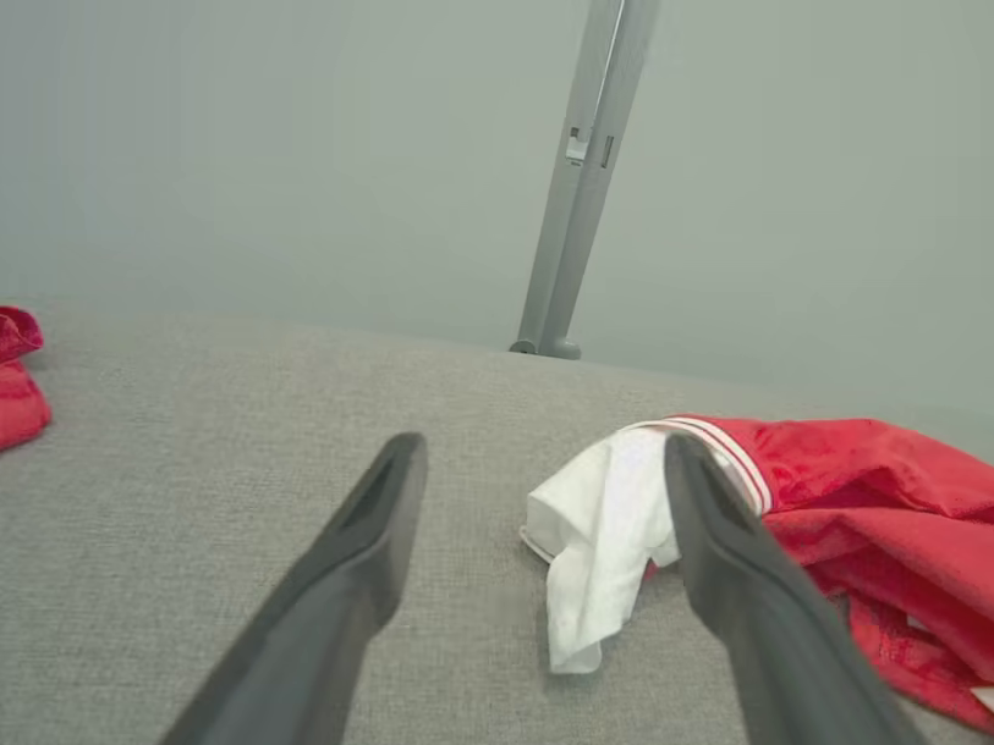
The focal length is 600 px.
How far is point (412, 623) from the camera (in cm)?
23.5
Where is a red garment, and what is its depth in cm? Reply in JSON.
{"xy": [921, 535], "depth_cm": 25.3}
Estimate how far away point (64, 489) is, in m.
0.25
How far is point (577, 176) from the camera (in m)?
0.71
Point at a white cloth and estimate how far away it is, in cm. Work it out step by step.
Pixel: (600, 523)
Edges: (545, 482), (646, 565)
Size in the image = √((646 - 545)² + (565 - 482)²) = 131 px
Physical size ≈ 5.4 cm
Distance from the camera = focal length · physical size / size in the image = 600 · 5.4 / 131 = 24.7 cm
